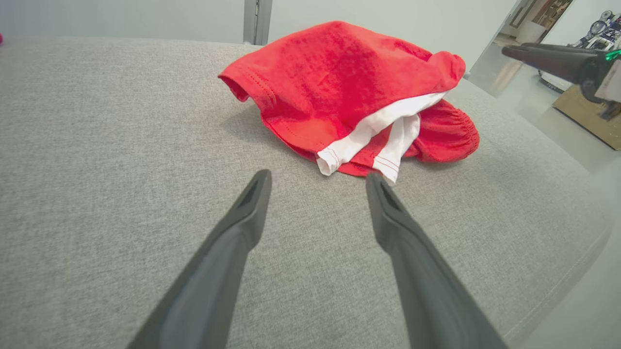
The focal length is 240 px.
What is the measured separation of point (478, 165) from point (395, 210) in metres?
0.271

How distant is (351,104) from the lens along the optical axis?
216mm

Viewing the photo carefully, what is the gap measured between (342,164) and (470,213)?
13.9cm

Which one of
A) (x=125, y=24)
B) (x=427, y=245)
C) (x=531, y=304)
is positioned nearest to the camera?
(x=427, y=245)

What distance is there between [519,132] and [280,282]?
482mm

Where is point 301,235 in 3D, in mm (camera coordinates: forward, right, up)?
(166, -6, -48)

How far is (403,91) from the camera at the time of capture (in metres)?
0.201

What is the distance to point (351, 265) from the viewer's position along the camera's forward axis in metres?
0.164

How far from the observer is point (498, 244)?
220 millimetres

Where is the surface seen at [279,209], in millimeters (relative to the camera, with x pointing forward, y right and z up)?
(174, -22, -31)

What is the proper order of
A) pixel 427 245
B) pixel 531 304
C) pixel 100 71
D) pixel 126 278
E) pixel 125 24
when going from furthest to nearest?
pixel 125 24 > pixel 100 71 > pixel 531 304 > pixel 126 278 > pixel 427 245

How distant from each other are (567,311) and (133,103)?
0.454 meters

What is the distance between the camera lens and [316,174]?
205 mm

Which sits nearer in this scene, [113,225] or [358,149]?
[113,225]

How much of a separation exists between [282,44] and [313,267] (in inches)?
7.01

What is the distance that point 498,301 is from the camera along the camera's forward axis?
18.8cm

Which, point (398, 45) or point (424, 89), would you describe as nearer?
point (424, 89)

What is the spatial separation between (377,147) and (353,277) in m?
0.119

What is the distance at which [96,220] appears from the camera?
13.7 cm

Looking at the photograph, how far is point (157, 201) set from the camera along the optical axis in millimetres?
155

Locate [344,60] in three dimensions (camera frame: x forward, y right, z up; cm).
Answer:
(20.7, 3.1, 9.4)

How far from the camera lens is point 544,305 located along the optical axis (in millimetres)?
205

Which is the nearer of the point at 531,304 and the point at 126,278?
the point at 126,278
